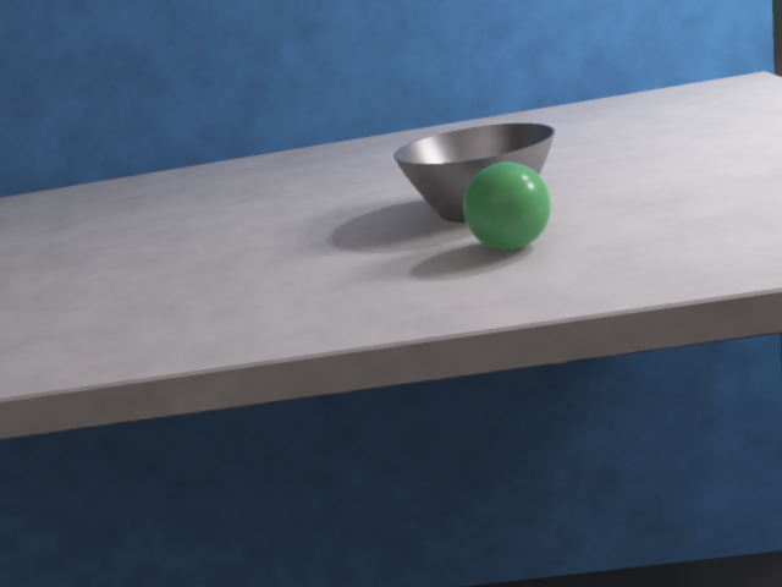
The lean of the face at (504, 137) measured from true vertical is 24 degrees.
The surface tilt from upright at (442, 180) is 26 degrees.
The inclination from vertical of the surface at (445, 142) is 22 degrees.
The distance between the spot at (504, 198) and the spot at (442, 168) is 10 cm.
